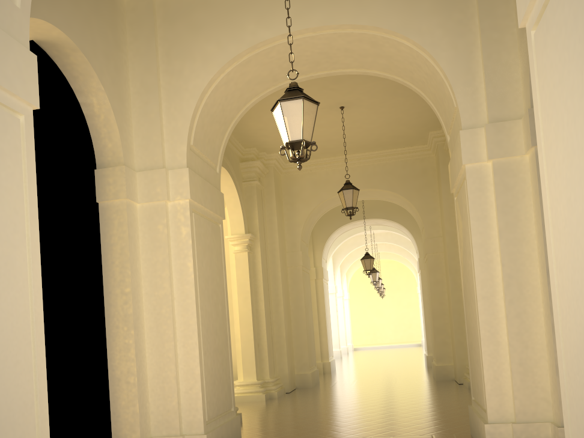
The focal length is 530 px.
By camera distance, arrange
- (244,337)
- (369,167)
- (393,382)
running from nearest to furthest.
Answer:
(244,337), (393,382), (369,167)

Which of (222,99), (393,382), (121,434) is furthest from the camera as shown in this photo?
(393,382)

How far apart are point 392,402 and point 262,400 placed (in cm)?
345

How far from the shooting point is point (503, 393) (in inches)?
236

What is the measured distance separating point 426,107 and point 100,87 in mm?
8019

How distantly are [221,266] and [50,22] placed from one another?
3.85 metres

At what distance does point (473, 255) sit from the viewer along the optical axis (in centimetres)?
641

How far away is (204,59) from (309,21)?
1490mm

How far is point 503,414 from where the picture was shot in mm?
5959

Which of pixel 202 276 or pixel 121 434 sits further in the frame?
pixel 202 276

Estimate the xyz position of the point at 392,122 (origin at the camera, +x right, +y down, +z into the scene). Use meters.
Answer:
(2.46, -2.32, 13.41)

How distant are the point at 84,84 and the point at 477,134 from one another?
4869mm

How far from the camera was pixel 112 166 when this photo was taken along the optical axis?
7133 mm

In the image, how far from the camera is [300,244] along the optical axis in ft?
51.3

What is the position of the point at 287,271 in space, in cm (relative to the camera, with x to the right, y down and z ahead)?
(-13, 154, 1545)

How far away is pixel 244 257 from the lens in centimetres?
1363

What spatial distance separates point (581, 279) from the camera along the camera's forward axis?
2.75 metres

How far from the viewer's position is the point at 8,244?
374 cm

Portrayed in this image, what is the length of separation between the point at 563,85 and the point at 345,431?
6.66 metres

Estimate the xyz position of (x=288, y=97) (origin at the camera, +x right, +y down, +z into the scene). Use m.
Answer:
(-0.03, -1.15, 5.33)

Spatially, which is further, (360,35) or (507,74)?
(360,35)

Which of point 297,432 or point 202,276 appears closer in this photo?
point 202,276

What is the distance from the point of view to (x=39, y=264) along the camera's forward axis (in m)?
4.03
